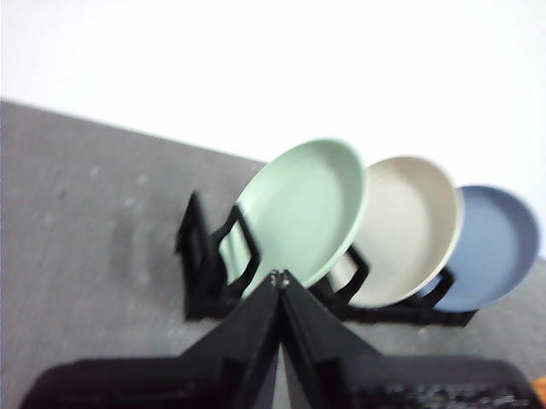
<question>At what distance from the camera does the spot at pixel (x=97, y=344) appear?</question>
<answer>31.8 cm</answer>
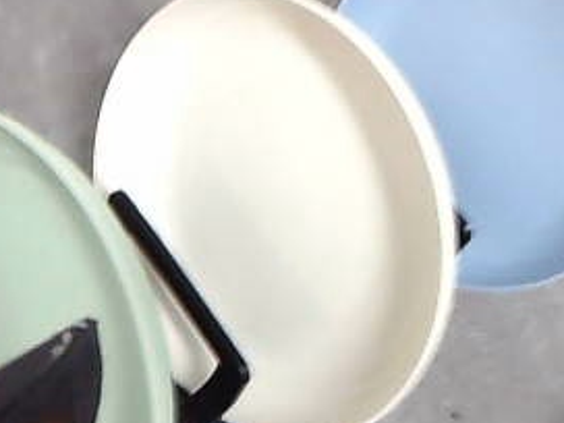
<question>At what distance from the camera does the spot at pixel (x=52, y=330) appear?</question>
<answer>36.2 cm</answer>
